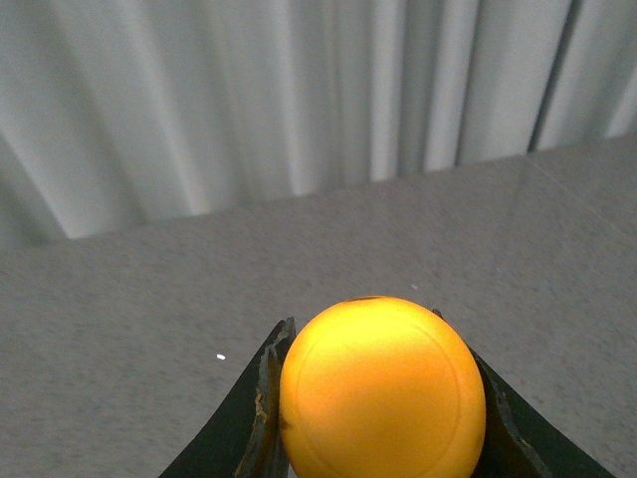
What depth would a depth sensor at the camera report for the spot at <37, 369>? 35.7cm.
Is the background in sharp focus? No, it's slightly blurry
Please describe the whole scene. A rounded orange object sits between the dark jaws of a gripper at the bottom of the view. Behind it is a plain grey-brown surface with a small white speck on it. Pale, curtain-like vertical folds run across the top.
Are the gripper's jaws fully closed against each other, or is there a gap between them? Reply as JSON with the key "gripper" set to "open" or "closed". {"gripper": "open"}
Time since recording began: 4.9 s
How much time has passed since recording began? 4.9 seconds have passed since recording began.
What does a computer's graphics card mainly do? Renders images for the display
